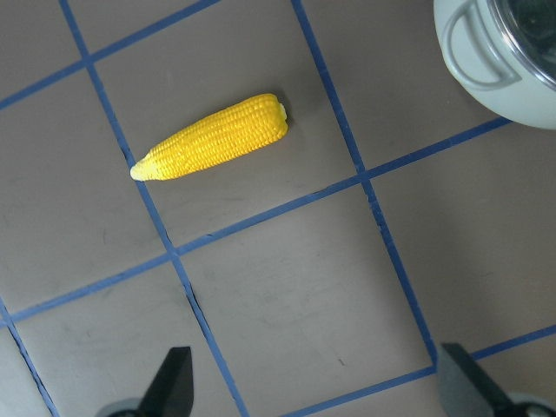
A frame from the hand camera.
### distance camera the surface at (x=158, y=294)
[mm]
486 mm

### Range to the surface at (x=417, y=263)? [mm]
450 mm

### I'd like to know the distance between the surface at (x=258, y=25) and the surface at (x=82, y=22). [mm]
201 mm

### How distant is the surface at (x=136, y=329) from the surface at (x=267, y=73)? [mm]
343 mm

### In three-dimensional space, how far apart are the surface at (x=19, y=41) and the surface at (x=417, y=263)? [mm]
520 mm

